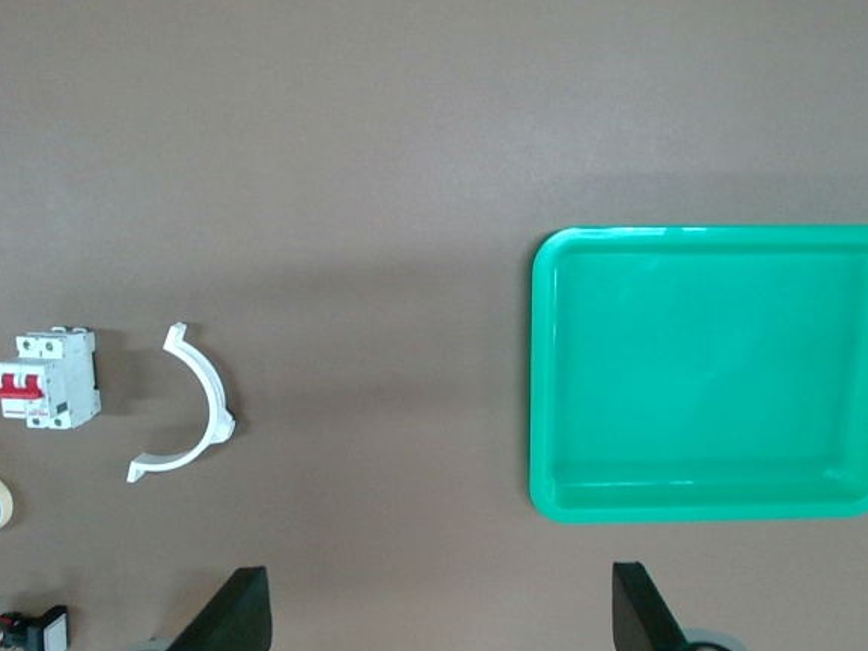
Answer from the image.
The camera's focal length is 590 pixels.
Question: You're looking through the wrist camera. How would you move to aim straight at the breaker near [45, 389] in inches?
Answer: Go 12.7 inches to the left and 0.2 inches up.

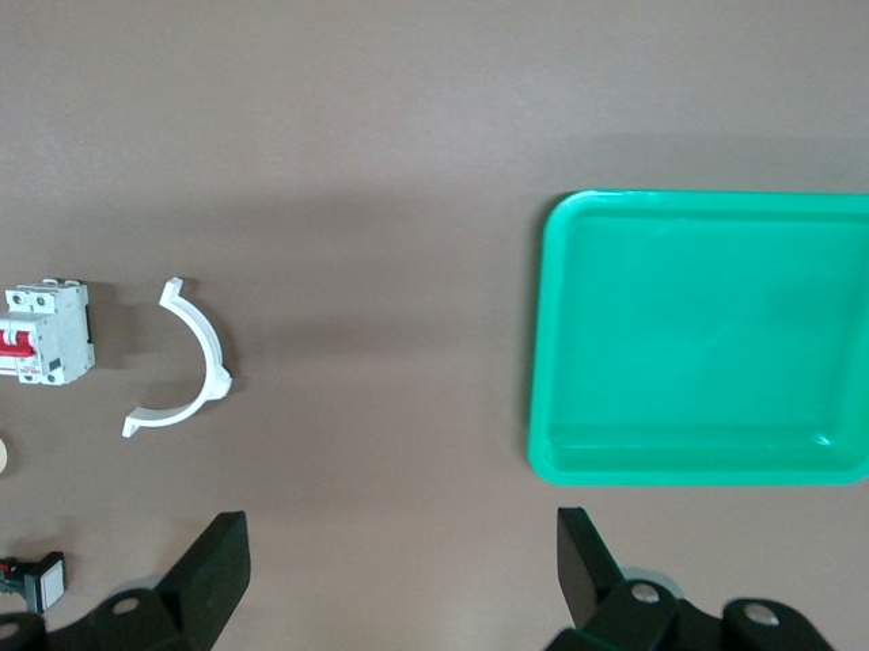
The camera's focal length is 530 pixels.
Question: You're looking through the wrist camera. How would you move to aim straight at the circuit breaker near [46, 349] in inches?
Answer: Go 11.2 inches to the left and 0.6 inches up.

